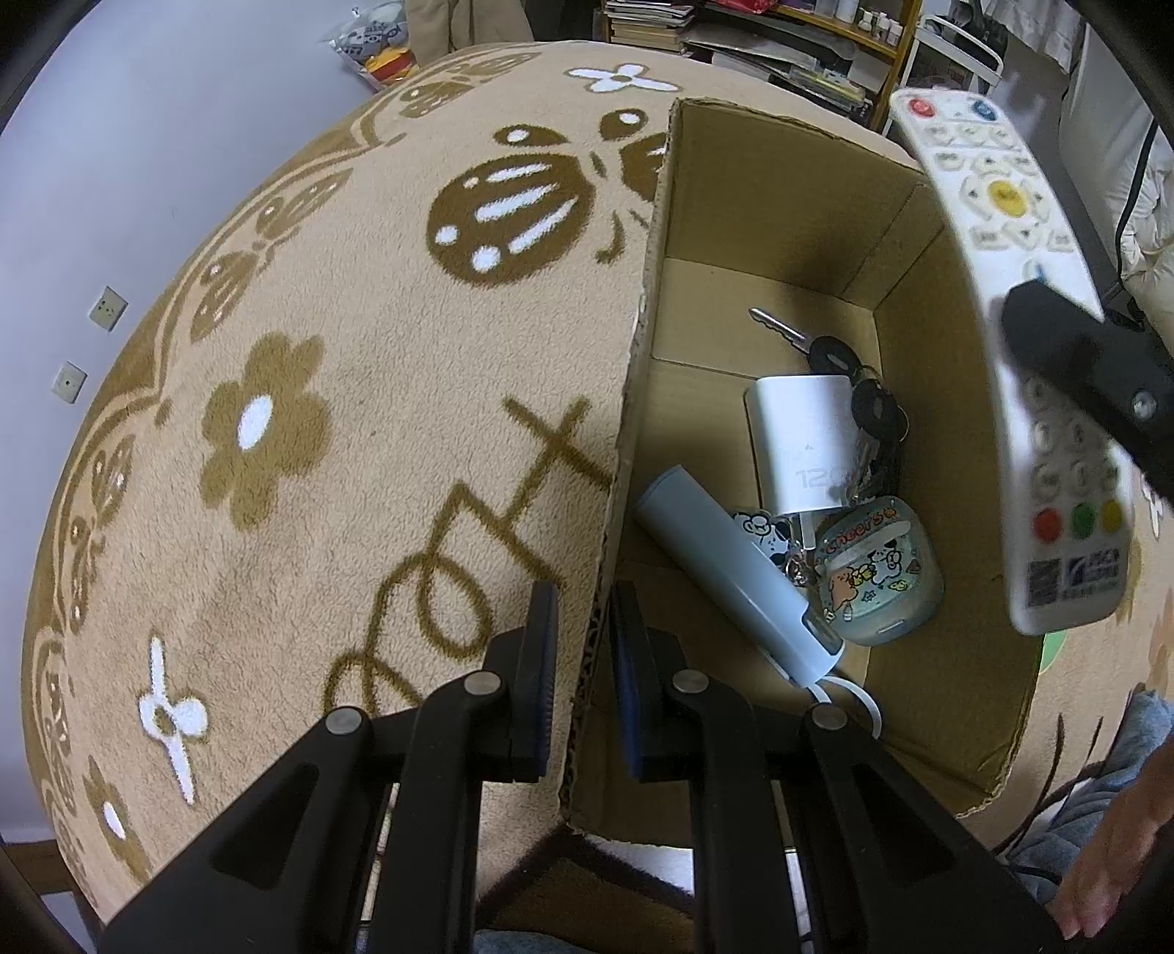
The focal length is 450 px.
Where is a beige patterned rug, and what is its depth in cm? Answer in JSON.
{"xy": [309, 353], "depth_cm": 22.7}
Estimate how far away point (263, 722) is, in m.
0.174
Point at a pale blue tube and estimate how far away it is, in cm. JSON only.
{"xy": [723, 573], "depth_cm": 16.5}
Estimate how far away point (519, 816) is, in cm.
16.7
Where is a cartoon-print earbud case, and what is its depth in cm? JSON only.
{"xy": [877, 573], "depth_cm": 14.0}
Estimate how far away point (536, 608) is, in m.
0.102
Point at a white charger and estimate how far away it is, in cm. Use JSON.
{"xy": [804, 445], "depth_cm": 17.6}
